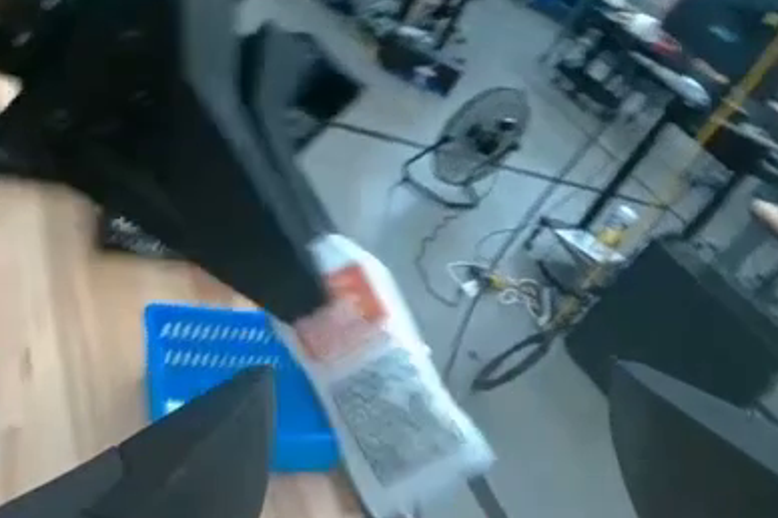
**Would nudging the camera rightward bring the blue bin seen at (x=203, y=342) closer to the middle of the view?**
no

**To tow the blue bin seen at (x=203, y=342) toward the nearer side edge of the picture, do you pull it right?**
no

